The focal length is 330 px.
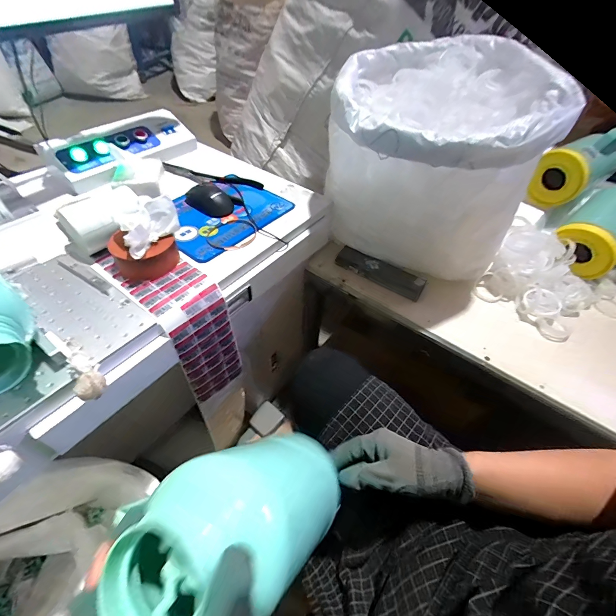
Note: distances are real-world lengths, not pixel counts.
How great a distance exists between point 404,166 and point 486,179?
12.8 cm

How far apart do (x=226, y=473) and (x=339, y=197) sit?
1.741 ft

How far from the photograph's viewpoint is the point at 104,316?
45.9 cm

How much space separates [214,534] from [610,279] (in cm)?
98.8

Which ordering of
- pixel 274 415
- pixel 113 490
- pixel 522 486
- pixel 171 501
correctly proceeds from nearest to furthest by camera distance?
pixel 171 501 < pixel 522 486 < pixel 113 490 < pixel 274 415

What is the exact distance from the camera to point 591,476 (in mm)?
363

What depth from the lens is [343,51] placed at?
0.78 m

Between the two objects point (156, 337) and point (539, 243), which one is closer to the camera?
point (156, 337)

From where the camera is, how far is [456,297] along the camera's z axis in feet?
2.34

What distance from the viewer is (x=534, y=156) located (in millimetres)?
507

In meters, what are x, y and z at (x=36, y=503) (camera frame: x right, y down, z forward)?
(-0.519, 0.374, 0.627)

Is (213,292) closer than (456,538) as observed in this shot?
No

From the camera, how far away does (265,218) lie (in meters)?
0.66

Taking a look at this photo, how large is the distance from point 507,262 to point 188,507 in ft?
2.49

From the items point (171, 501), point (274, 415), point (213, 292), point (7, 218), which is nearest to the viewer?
point (171, 501)

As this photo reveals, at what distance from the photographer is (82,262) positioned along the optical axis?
1.760 ft

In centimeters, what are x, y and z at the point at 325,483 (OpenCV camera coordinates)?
(1.9, 19.5, 36.5)

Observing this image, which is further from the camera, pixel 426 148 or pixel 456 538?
pixel 426 148

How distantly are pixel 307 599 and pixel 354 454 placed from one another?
23.6cm

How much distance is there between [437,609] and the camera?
0.35 metres

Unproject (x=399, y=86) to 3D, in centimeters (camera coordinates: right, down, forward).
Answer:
(16.3, -39.6, 58.4)

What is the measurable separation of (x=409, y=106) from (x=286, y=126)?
39.7cm

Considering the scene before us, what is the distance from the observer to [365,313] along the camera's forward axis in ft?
2.39
